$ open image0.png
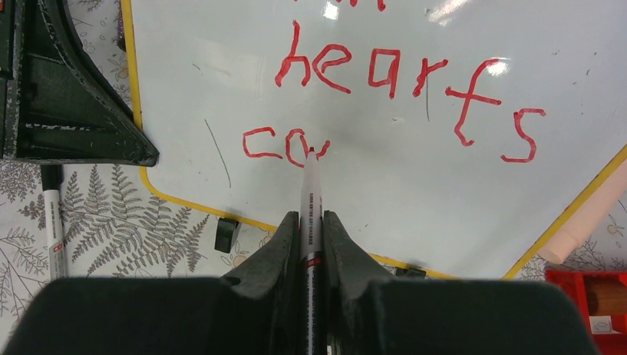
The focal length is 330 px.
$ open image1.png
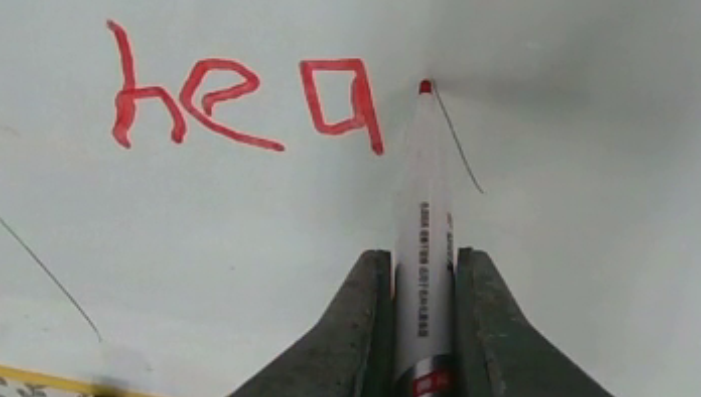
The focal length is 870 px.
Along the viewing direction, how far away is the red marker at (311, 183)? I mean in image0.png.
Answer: The camera is 16.2 cm from the red marker at (311, 183).
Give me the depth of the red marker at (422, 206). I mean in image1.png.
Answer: Its depth is about 13.6 cm.
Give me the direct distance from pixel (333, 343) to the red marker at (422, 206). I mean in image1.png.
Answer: About 3.9 cm.
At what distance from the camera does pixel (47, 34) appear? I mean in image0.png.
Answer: 17.0 cm, roughly.
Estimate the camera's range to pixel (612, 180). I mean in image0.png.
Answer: 28.3 cm or so.
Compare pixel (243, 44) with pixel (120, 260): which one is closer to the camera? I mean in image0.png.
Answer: Pixel (243, 44), by the look of it.
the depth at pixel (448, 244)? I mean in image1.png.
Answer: Close to 12.9 cm.
